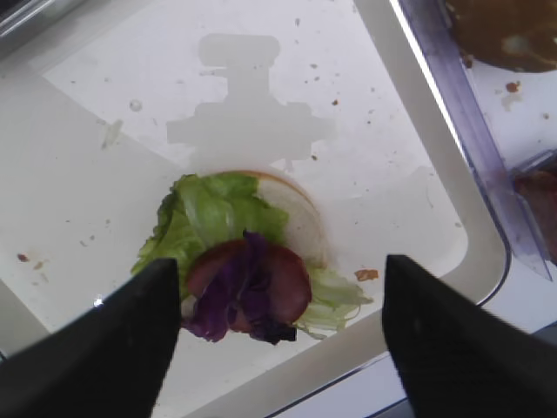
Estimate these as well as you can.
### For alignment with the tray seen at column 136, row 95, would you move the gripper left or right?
left

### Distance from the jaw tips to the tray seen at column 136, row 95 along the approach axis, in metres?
0.109

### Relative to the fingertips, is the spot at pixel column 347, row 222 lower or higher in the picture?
higher

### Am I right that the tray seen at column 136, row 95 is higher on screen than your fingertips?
yes

